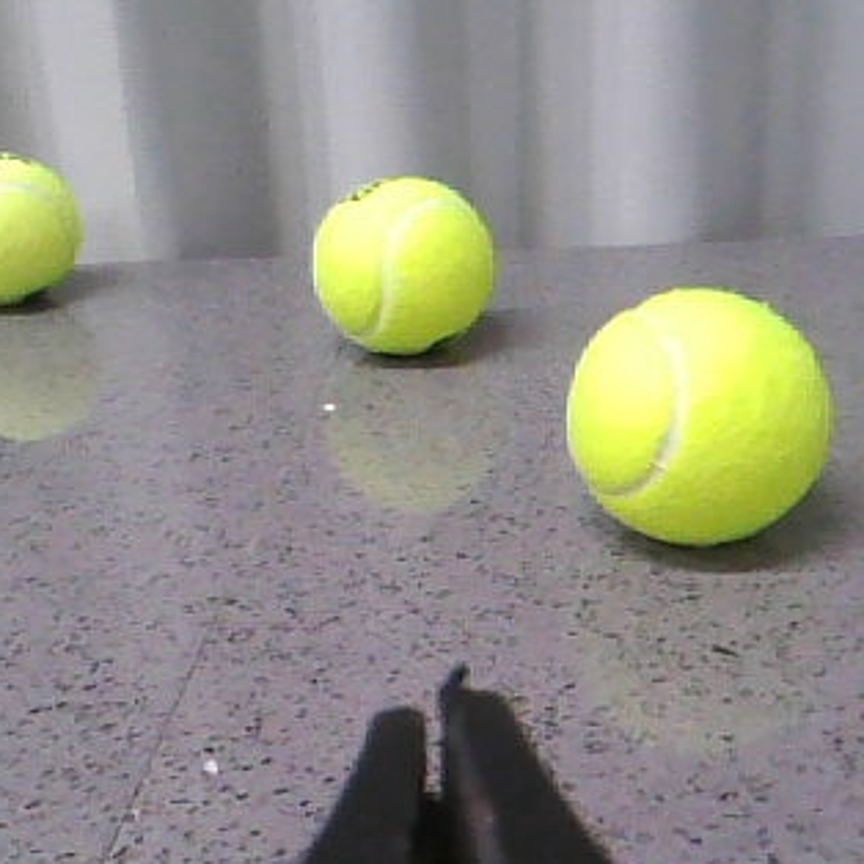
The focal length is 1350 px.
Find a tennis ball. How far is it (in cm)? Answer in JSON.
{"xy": [697, 400], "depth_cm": 32.0}
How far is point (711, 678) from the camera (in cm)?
29.4
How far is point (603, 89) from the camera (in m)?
0.630
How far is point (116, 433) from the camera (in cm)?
44.7
